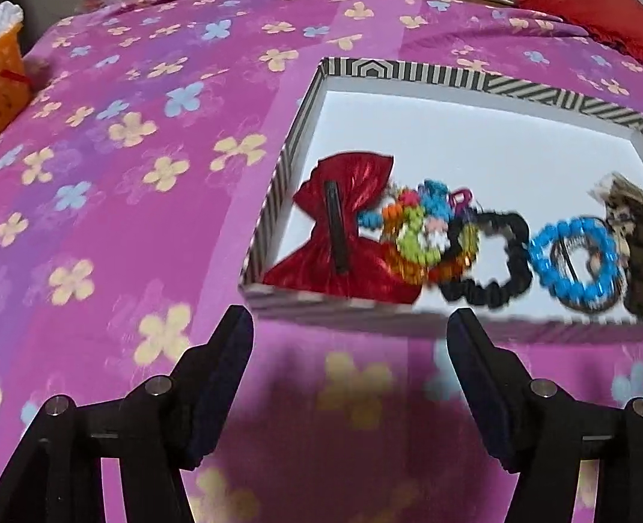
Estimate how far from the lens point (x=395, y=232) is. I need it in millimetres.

207 mm

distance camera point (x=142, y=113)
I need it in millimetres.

302 mm

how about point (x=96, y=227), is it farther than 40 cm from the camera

No

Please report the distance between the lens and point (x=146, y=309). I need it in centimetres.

20 cm

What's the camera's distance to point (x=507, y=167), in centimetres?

25 cm

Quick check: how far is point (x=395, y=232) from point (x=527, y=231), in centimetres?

8 cm

